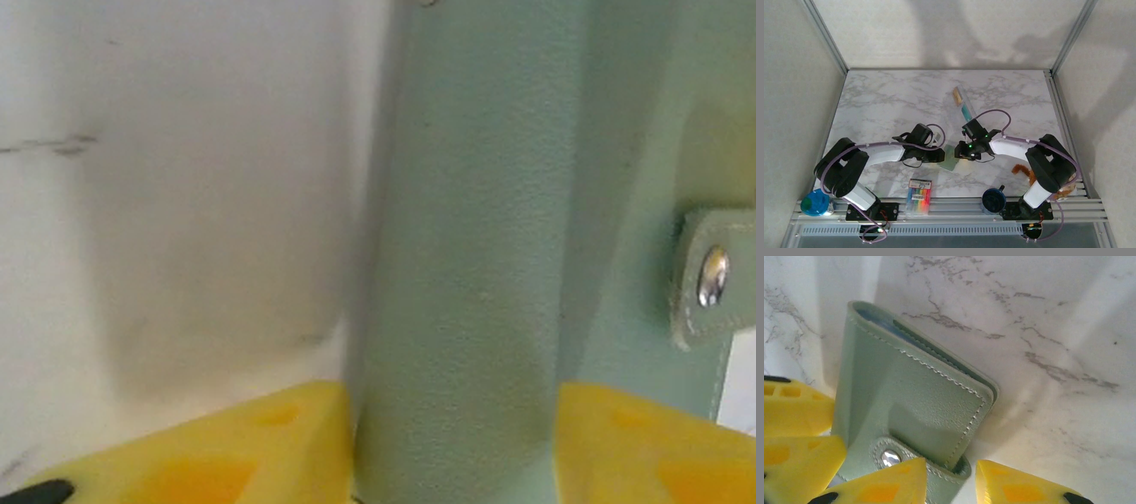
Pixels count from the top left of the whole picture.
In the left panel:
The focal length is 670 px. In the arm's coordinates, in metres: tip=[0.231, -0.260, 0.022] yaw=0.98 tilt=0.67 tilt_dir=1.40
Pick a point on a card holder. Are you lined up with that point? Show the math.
Card holder: at (569, 91)
Spot straight below the gripper: (453, 416)
Offset right in the image ~ 0.010 m
Offset up in the image ~ 0.046 m
Image right, in the arm's axes = (cos(yaw), sin(yaw)) = (cos(0.98), sin(0.98)) = (0.557, 0.830)
Image up, in the arm's axes = (-sin(yaw), cos(yaw)) = (-0.830, 0.557)
Move = offset right * image right + offset up * image up = 0.010 * (0.557, 0.830) + 0.046 * (-0.830, 0.557) = (-0.033, 0.034) m
New position = tip + move = (0.231, -0.260) + (-0.033, 0.034) = (0.198, -0.226) m
Length of the move = sqrt((-0.033)**2 + 0.034**2) = 0.047 m
Lined up (within 0.02 m)? 0.047 >= 0.02, so no
